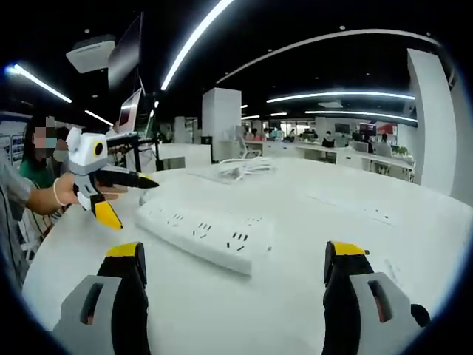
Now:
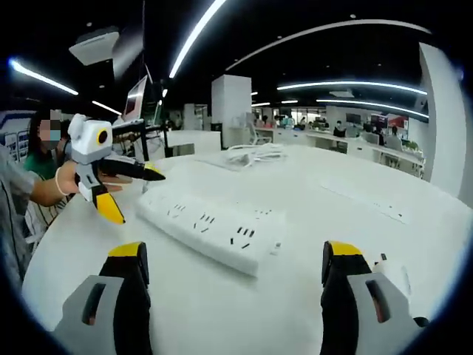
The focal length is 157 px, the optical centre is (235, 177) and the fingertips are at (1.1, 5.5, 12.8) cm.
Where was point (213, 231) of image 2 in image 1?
[211, 237]
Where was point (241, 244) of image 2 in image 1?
[236, 247]
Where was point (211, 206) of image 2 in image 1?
[206, 216]
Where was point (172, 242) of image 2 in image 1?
[171, 248]
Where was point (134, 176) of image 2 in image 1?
[129, 185]
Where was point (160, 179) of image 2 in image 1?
[154, 186]
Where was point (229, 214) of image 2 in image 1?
[224, 222]
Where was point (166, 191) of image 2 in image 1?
[164, 203]
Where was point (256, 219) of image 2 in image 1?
[248, 225]
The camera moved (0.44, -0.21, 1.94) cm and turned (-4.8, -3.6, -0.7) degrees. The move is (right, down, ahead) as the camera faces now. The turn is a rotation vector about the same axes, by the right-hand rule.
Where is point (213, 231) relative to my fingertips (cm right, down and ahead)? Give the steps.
Match in image 1: (211, 237)
Lens distortion: small
Without the rotation = (211, 237) rotated by (4.8, 3.6, 0.7) degrees = (221, 222)
Shift in y = 222 - 231 = -9 px, too small to triangulate
Estimated depth ≈ 14.8 cm
Right of the camera ≈ -2.1 cm
Down from the camera ≈ 5.4 cm
Offset = (right, down, depth) - fingertips = (-2.1, 5.4, 14.8) - (1.1, 5.5, 12.8) = (-3.2, -0.1, 2.0) cm
Between the fingers? no
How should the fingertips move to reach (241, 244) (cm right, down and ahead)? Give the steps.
Match in image 1: (236, 247)
Lens distortion: too large to triangulate
Estimated depth ≈ 12.8 cm
Right of the camera ≈ 0.5 cm
Down from the camera ≈ 5.9 cm
Offset = (right, down, depth) - fingertips = (0.5, 5.9, 12.8) - (1.1, 5.5, 12.8) = (-0.6, 0.4, 0.0) cm
Between the fingers? yes
